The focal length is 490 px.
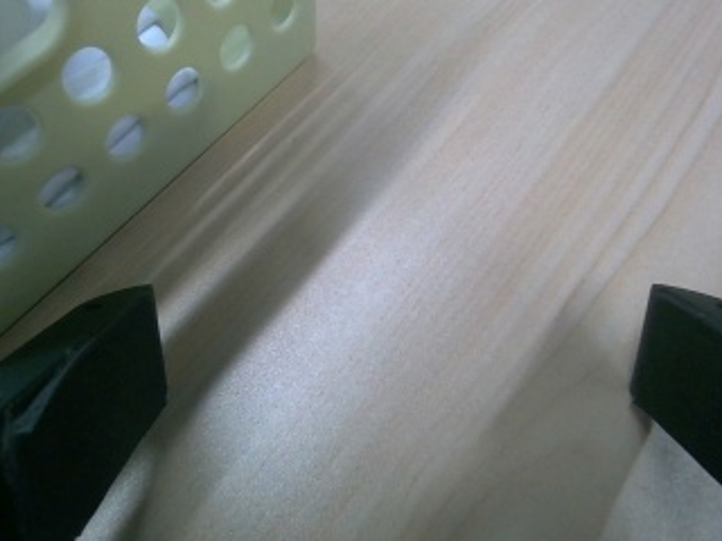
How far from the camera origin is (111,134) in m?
0.088

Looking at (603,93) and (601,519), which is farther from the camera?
(603,93)

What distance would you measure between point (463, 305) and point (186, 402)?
0.196 ft

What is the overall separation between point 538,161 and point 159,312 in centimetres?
9.5

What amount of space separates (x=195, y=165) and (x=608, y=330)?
10.0 cm

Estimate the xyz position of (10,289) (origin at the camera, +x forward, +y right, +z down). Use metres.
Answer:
(0.090, -0.066, 0.004)

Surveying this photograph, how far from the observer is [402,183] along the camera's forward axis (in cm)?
11.7

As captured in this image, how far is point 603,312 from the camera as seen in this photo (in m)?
0.105

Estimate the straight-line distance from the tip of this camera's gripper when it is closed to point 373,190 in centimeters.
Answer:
2.7

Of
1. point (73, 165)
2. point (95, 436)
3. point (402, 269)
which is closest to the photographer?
point (95, 436)

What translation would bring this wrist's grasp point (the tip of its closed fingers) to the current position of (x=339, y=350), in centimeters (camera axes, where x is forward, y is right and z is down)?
(-1.4, -1.1, 0.9)

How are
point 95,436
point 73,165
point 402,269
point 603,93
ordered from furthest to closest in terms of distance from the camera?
point 603,93 > point 402,269 > point 73,165 > point 95,436

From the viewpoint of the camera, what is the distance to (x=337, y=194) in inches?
4.52

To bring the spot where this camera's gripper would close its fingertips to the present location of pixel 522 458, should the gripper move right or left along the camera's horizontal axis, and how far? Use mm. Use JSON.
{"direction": "right", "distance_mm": 23}

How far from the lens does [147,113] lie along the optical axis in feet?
0.304

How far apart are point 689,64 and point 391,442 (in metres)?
0.131

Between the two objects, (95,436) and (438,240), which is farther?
(438,240)

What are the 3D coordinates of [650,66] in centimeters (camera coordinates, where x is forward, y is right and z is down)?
(13.6, 8.0, -5.6)

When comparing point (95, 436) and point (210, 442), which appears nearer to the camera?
point (95, 436)

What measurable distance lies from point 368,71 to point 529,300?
0.073 metres

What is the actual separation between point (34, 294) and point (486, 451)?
95 millimetres

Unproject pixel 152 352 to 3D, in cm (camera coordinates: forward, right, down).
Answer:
(7.9, -3.4, 1.3)

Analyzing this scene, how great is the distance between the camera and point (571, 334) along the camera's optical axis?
0.103 m

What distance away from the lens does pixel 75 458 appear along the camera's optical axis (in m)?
0.061

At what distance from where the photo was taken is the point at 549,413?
9.6 cm

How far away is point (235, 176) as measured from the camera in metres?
0.116

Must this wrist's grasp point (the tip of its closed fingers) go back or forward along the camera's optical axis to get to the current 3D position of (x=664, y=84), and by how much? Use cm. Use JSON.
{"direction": "forward", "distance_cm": 1.9}
